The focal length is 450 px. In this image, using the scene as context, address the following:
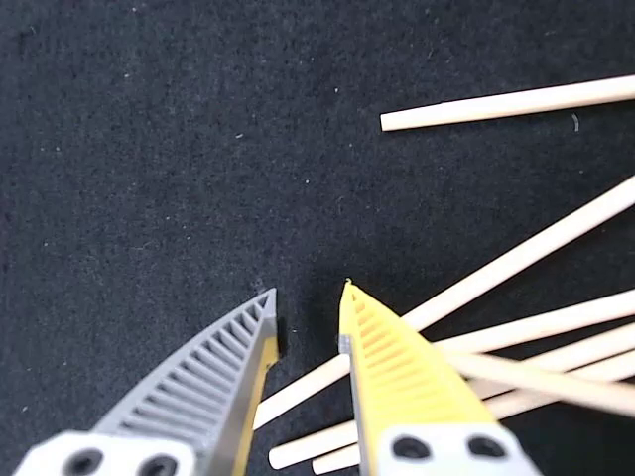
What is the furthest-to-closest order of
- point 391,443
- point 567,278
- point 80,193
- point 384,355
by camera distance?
1. point 80,193
2. point 567,278
3. point 384,355
4. point 391,443

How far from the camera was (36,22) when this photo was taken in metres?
0.152

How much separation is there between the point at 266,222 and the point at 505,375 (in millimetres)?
79

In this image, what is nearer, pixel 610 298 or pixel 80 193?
pixel 610 298

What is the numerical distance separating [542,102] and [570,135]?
0.038 feet

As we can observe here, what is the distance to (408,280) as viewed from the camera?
0.426 ft

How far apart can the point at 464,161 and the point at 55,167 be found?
13.0 cm

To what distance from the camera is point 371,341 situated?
0.106 meters

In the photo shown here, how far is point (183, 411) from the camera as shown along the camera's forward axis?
0.272 feet

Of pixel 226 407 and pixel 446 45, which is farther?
pixel 446 45

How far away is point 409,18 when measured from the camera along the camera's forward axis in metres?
0.130

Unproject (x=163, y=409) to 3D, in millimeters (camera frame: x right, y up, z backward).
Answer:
(-26, -32, -83)

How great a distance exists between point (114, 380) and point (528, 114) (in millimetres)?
148

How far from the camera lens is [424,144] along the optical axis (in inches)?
5.08

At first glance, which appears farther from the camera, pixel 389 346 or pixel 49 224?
pixel 49 224

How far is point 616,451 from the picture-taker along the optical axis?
0.120 m

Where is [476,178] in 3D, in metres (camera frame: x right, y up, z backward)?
(0.048, 0.015, -0.127)

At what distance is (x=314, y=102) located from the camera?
5.30 inches

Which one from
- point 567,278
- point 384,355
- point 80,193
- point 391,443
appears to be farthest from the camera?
point 80,193

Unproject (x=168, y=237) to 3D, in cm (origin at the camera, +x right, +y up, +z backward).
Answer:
(-4.4, -0.2, -14.3)

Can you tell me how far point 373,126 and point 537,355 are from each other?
7.8cm

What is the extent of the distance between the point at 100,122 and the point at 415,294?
11.3 cm

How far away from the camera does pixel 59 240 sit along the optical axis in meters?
0.150
